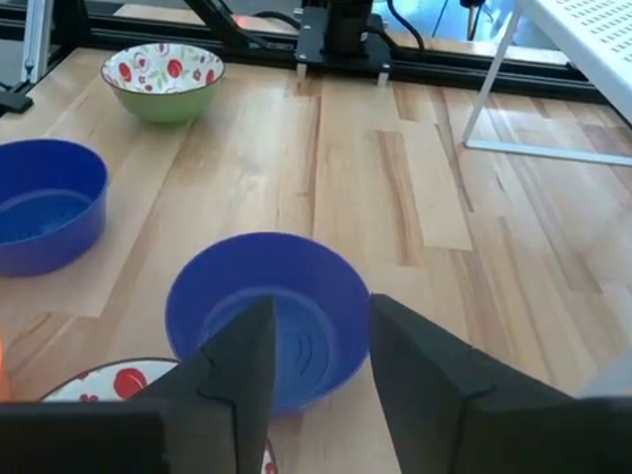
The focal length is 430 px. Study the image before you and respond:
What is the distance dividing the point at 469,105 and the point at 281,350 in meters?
0.420

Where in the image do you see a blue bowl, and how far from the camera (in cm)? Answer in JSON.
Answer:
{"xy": [312, 316], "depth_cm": 29.5}

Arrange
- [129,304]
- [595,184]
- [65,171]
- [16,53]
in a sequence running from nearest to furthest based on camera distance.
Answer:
[129,304]
[65,171]
[595,184]
[16,53]

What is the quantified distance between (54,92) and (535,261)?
20.54 inches

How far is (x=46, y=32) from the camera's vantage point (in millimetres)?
491

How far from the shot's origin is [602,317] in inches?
13.01

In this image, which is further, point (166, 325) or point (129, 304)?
point (129, 304)

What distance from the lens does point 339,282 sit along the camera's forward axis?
28.2 centimetres

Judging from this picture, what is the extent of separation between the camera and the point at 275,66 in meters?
0.569

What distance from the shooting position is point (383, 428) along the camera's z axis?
0.249 meters

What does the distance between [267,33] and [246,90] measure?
0.131 metres

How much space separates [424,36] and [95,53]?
1.558 feet

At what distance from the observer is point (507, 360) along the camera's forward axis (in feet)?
0.963

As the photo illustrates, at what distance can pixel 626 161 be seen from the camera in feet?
1.609

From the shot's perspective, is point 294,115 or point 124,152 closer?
point 124,152

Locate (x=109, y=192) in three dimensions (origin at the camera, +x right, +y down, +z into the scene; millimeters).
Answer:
(-179, -38, 361)

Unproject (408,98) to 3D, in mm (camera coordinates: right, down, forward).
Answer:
(115, -174, 547)

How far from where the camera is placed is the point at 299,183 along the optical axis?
0.400m
